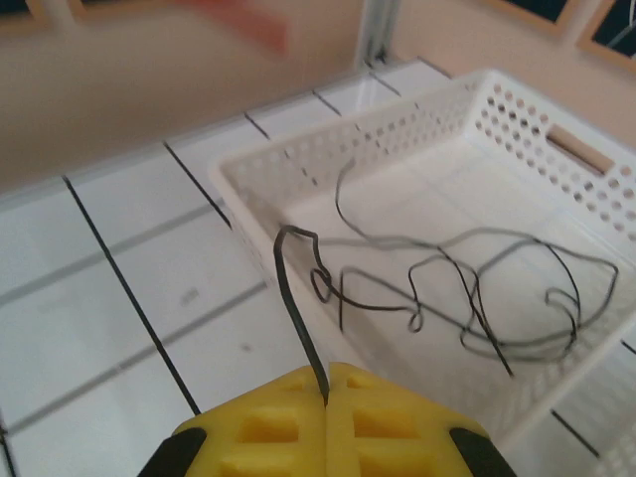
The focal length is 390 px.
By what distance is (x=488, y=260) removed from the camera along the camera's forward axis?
35.5cm

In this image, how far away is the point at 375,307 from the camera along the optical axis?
31.3 cm

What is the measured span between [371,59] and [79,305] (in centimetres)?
54.2

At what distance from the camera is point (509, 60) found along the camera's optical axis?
48.8 centimetres

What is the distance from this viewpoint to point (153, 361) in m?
0.275

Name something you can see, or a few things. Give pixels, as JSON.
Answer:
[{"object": "black cable", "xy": [295, 314]}]

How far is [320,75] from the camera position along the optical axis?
1.957 feet

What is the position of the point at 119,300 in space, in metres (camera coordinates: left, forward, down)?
(0.153, 0.301, 0.045)

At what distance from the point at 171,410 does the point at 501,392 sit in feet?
0.752

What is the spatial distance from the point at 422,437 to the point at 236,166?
0.265 m

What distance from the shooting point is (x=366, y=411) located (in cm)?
7.1

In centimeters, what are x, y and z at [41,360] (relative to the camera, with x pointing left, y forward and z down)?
(19.1, 26.8, 8.1)

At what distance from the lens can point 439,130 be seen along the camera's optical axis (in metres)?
0.439

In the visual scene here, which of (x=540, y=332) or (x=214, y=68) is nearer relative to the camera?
(x=540, y=332)

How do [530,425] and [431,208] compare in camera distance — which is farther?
[431,208]

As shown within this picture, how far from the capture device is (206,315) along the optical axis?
300 mm

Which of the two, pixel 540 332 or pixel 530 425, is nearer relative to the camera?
pixel 530 425

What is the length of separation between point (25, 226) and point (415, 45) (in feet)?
1.794
